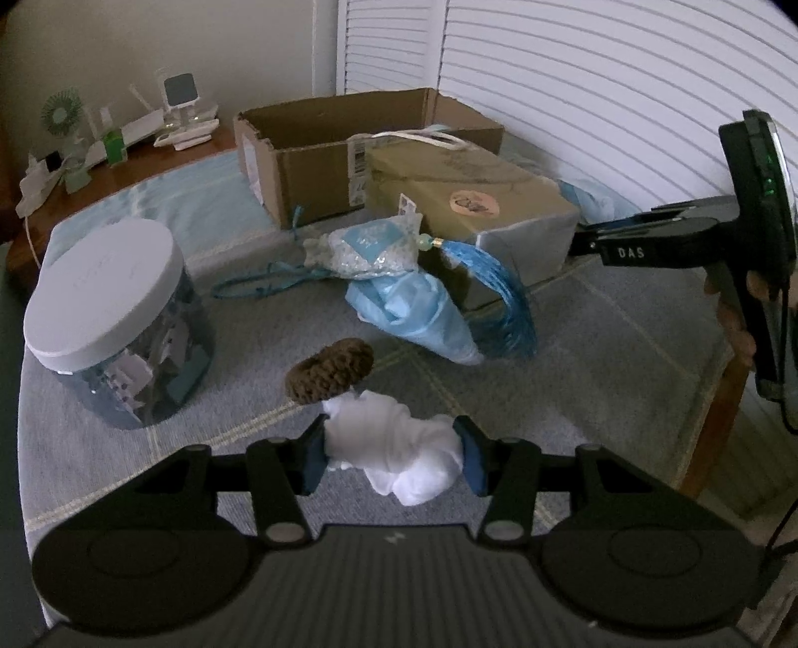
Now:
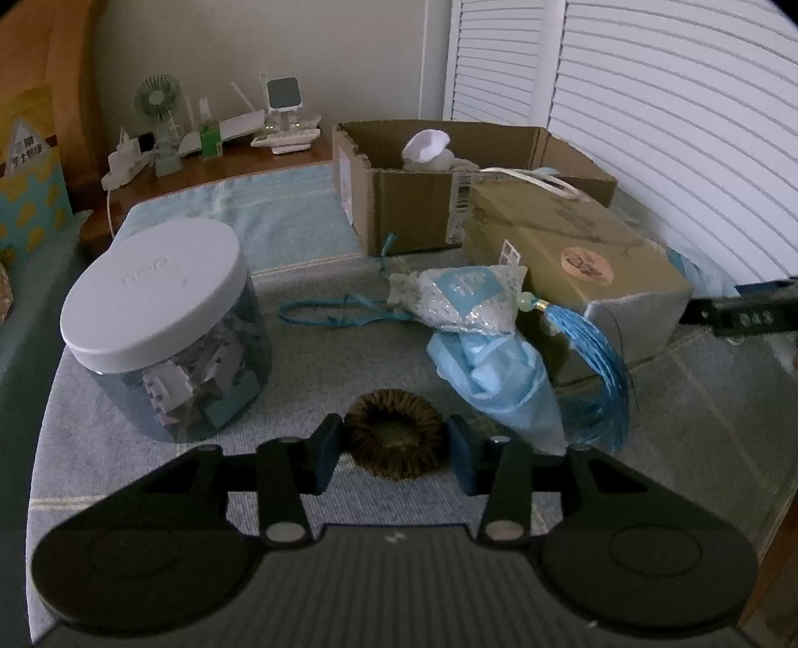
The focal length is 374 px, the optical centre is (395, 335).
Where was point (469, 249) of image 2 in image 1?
[372, 208]
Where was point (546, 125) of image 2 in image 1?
[436, 85]
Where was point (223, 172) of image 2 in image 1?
[132, 176]
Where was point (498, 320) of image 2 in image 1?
[402, 261]
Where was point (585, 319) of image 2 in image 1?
[477, 248]
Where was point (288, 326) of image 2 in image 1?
[221, 303]
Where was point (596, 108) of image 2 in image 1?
[484, 63]
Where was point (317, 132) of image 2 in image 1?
[216, 122]
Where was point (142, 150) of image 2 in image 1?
[51, 170]
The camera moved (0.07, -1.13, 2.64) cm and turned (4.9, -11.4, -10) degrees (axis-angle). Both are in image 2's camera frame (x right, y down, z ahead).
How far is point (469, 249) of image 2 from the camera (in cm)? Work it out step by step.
Match in image 1: (372, 208)
Lens distortion: small
Without the rotation = (372, 208) rotated by (-4.9, 11.4, 10) degrees = (466, 246)
Disparity in x = 466 - 469 = -3 px, too small to triangulate
Estimated depth ≈ 25.9 cm
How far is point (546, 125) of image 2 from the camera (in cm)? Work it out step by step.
Match in image 1: (436, 85)
Lens distortion: too large to triangulate
Estimated depth ≈ 47.4 cm
